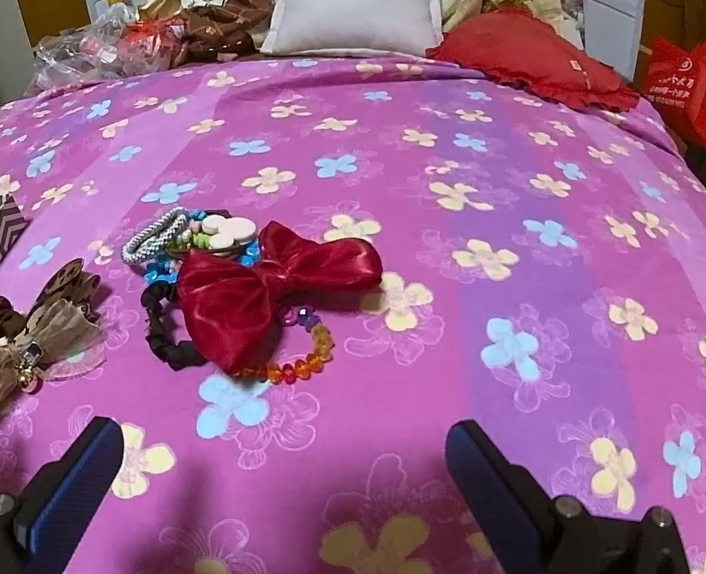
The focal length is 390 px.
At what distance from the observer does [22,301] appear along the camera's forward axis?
0.669 ft

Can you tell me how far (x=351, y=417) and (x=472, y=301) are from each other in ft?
0.326

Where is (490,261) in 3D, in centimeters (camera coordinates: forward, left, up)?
(24.2, -9.0, 1.7)

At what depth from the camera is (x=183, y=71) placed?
2.003 feet

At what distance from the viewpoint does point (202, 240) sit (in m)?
0.227

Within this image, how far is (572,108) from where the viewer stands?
0.500 m

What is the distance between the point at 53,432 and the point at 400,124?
40.3 cm

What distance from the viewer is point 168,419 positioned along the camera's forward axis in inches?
6.27

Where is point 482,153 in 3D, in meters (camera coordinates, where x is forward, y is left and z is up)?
(0.353, -0.131, 0.130)

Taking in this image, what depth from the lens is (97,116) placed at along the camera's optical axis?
46.4 centimetres

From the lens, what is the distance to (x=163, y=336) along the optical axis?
0.179 m

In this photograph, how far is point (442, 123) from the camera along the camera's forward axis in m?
0.398

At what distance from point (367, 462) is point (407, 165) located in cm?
25.1

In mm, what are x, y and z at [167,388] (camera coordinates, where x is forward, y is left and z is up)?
(170, 90, -50)

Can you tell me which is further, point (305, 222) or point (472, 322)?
point (305, 222)

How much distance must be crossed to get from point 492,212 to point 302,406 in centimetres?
20.5

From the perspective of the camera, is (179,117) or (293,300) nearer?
(293,300)

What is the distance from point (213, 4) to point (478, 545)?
1.020 m

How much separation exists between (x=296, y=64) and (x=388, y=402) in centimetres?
56.0

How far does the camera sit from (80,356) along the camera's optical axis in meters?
0.178

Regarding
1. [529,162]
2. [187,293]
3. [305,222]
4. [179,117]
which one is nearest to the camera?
[187,293]

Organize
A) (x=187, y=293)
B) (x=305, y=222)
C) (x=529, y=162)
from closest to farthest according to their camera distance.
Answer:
1. (x=187, y=293)
2. (x=305, y=222)
3. (x=529, y=162)
